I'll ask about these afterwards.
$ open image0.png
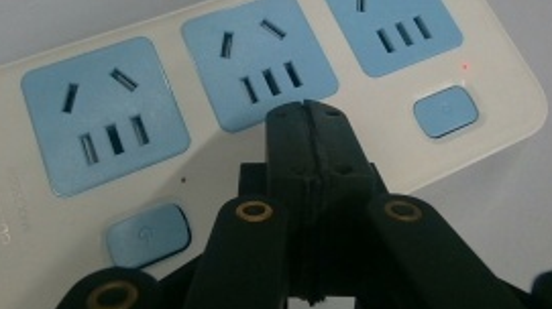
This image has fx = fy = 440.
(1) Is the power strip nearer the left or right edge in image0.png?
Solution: left
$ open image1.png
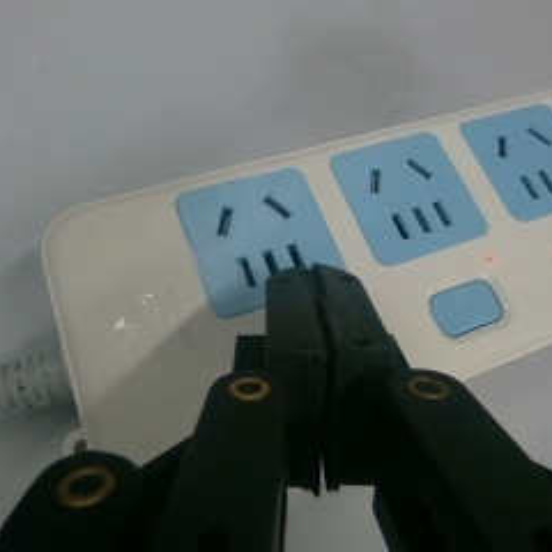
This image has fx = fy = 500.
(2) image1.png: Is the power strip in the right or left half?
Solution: right
